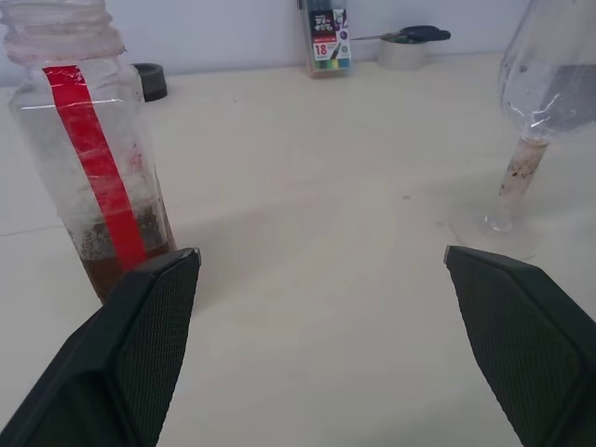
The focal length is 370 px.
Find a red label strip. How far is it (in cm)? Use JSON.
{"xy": [73, 101], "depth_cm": 13.8}
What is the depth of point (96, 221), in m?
0.17
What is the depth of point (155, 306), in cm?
7.1
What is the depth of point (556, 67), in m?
0.19
